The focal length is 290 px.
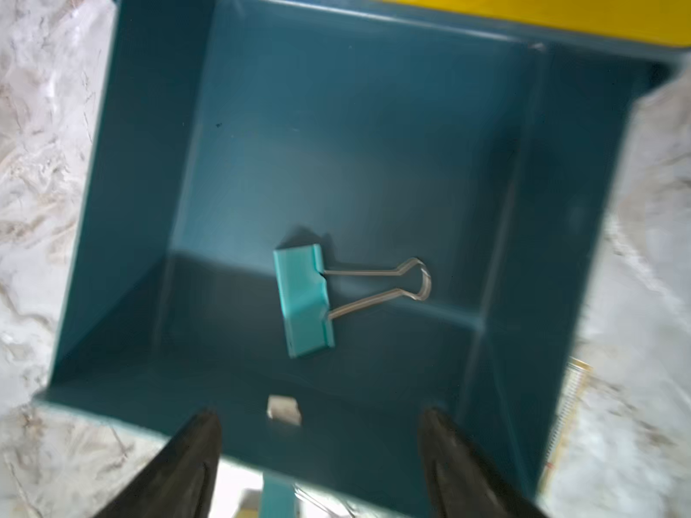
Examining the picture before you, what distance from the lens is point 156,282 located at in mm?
154

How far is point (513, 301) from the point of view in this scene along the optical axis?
140 millimetres

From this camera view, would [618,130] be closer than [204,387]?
Yes

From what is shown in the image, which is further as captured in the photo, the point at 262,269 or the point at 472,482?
the point at 262,269

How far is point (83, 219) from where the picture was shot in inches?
4.10

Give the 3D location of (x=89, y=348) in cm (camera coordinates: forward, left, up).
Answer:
(11.9, 11.4, -3.7)

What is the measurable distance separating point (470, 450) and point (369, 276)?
9.2cm

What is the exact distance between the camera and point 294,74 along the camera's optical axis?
155mm

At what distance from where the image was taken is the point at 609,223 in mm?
236

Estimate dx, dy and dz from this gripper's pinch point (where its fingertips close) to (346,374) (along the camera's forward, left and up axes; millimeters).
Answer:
(66, -7, -9)

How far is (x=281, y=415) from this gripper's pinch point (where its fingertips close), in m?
0.043

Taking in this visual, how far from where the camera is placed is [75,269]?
10.5 cm

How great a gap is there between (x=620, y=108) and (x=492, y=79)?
66 mm

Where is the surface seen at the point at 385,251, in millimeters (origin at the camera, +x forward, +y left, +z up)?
(159, -21, 4)

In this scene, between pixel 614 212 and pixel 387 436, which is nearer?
pixel 387 436

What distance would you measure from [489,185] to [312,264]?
3.95 inches

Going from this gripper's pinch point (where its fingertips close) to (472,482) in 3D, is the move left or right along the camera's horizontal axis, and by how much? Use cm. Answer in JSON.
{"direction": "right", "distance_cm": 3.6}

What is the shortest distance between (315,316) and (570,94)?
0.145 meters

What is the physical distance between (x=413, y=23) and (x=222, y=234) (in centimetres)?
14.5

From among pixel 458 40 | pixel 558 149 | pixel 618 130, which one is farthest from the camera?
pixel 458 40

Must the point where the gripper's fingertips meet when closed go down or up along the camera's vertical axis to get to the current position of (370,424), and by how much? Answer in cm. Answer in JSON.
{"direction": "down", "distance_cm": 2.6}

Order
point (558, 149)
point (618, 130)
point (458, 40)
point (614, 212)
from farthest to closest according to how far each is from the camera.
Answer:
point (614, 212) → point (458, 40) → point (558, 149) → point (618, 130)

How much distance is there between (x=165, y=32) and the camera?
12.3 centimetres

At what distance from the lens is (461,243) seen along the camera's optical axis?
159mm

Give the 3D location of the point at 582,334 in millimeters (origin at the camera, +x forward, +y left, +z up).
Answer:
(231, -174, -52)

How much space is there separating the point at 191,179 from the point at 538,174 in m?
0.176

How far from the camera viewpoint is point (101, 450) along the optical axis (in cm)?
22.6
